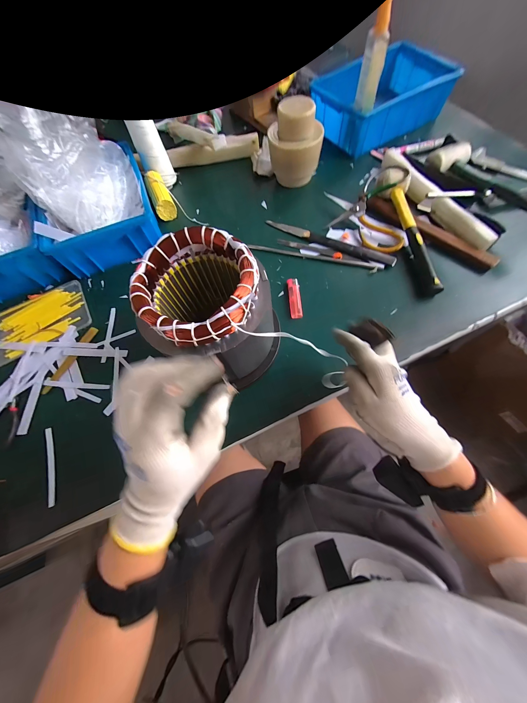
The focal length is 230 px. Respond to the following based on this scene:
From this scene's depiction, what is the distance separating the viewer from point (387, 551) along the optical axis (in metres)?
0.346

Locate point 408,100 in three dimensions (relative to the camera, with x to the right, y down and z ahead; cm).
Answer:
(32.0, -55.3, 51.8)

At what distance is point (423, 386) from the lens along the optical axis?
110.1 cm

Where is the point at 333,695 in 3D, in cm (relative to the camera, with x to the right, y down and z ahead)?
(5.0, 24.9, 17.0)

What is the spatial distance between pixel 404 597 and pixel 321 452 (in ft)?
0.939

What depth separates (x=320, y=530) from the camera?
371mm

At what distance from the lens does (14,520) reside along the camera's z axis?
34.2 centimetres

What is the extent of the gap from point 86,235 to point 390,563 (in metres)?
0.714

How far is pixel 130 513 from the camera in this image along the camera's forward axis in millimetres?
190

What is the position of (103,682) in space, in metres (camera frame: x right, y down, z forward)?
(-0.132, 0.273, 0.194)

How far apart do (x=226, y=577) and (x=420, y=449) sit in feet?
1.312

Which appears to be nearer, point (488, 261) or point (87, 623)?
point (87, 623)

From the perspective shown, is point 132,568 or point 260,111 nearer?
point 132,568

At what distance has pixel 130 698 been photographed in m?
0.204

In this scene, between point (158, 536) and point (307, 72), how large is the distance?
1.030 metres

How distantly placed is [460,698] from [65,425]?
1.634 feet

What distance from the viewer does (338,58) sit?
805mm

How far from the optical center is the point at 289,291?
0.427 meters

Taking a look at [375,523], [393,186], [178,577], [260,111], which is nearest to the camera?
[375,523]

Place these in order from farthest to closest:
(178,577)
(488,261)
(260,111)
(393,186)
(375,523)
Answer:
1. (260,111)
2. (178,577)
3. (393,186)
4. (488,261)
5. (375,523)

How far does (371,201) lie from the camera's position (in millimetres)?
507

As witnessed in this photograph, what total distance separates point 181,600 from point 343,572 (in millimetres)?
448

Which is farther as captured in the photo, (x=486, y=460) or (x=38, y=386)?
(x=486, y=460)
